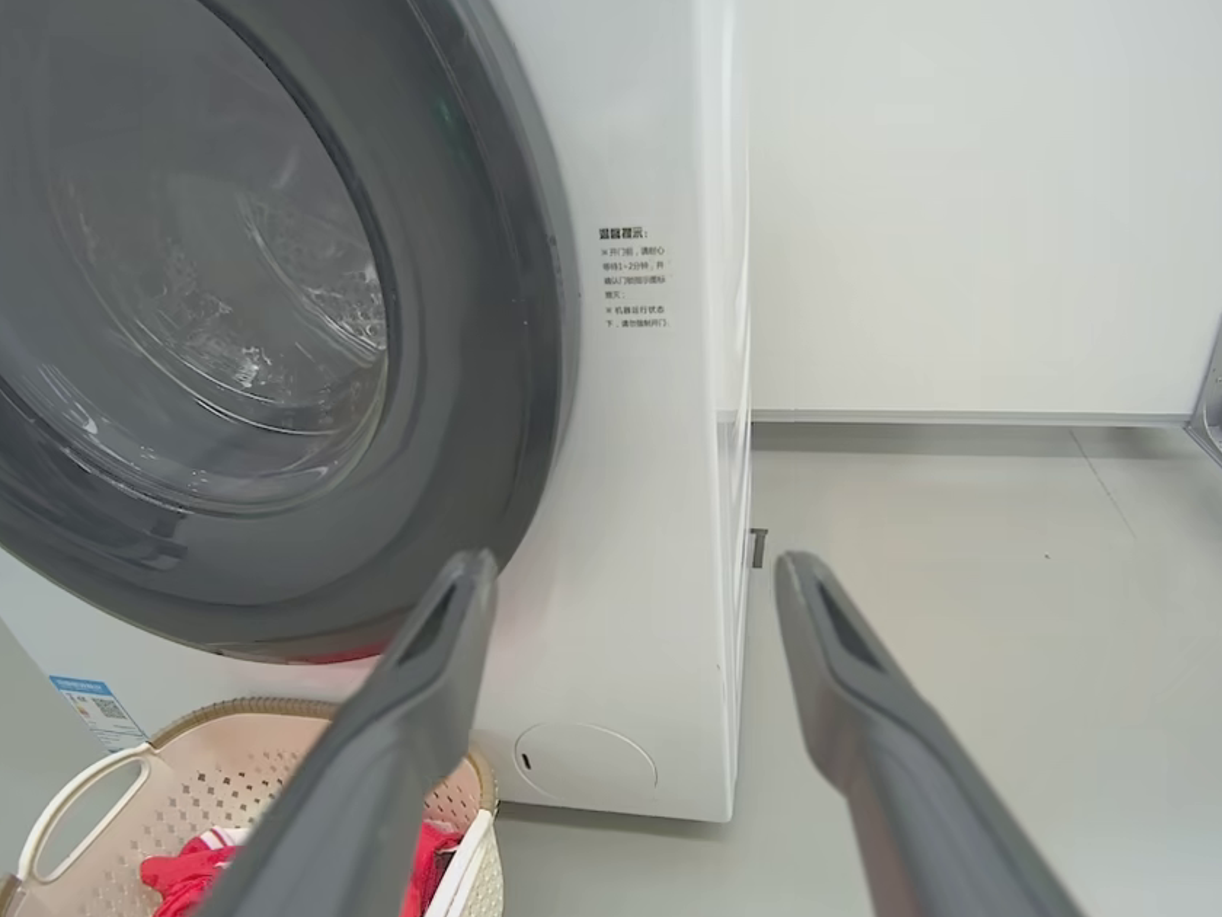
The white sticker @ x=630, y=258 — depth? 32.1cm
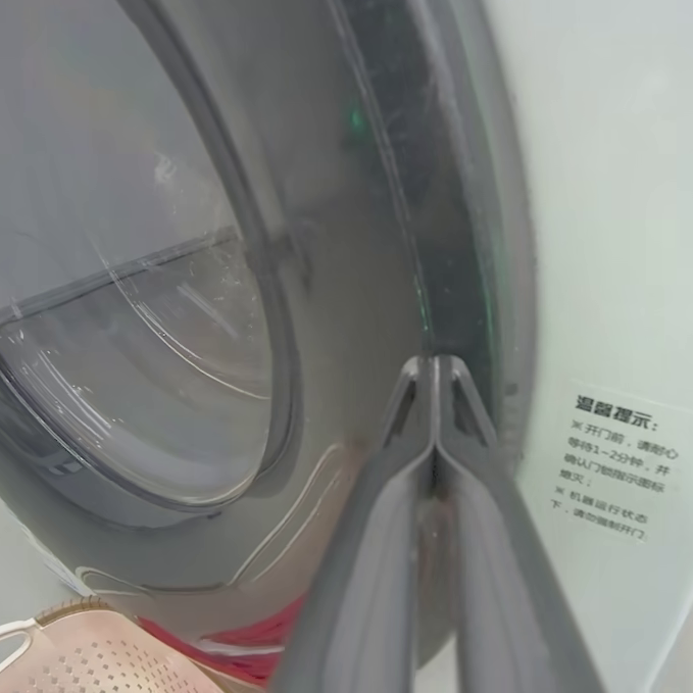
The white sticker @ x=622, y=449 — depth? 14.5cm
